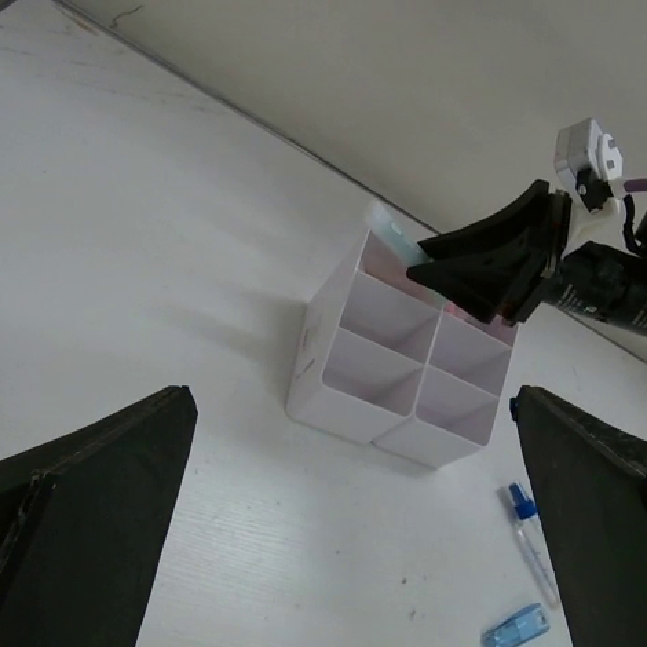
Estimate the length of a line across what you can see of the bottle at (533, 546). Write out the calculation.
Actual size ≈ 12.7 cm
Endpoints: (517, 484), (548, 605)
Size in the image = √((548 − 517)² + (605 − 484)²) = 125 px
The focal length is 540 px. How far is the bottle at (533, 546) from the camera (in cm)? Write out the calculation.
Distance = focal length × actual size / size in the image = 540 × 12.7 / 125 = 54.9 cm
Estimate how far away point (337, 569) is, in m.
0.449
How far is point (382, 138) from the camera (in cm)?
71.1
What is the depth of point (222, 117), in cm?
64.8
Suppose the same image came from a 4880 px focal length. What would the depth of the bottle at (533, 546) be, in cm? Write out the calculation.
Distance = focal length × actual size / size in the image = 4880 × 12.7 / 125 = 495.8 cm
